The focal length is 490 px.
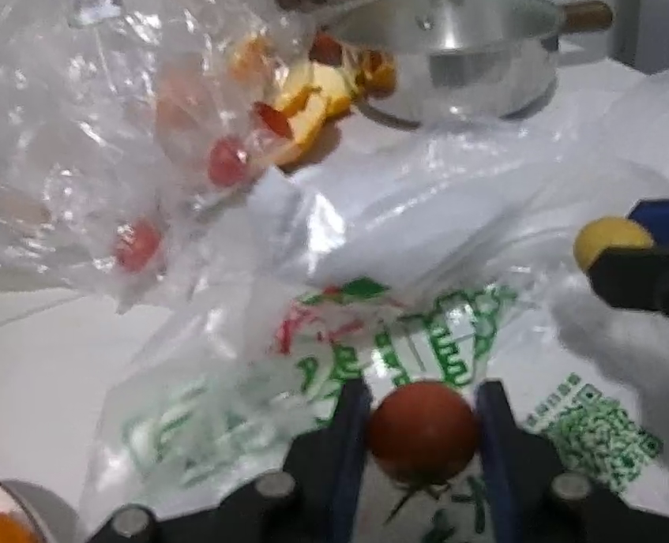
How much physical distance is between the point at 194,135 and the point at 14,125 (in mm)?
105

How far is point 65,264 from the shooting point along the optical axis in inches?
10.38

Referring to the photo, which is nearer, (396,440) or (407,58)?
(396,440)

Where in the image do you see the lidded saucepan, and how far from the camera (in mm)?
(462,58), 262 mm

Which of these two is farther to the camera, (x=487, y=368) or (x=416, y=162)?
(x=487, y=368)

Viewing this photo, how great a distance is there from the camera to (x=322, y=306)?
159 mm

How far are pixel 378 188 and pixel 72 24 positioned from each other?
0.688 feet

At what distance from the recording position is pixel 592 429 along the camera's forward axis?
0.15 meters

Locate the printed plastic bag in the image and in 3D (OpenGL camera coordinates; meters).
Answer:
(422, 334), at (0.036, -0.025, -0.193)

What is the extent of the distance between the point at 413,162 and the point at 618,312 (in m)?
0.11

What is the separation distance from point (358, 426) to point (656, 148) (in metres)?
0.14

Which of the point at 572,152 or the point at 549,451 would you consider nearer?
the point at 549,451

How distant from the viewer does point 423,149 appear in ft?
0.46

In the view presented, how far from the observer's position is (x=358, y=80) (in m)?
0.32

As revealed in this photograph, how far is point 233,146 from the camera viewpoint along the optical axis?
0.887 feet

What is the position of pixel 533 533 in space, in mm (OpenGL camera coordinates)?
(31, -43, -66)

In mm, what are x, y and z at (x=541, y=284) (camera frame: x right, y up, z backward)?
(86, -5, -190)

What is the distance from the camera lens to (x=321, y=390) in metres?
0.18

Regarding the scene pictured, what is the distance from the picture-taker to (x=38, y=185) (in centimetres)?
22.7

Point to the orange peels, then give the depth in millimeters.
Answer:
(314, 107), 304 millimeters
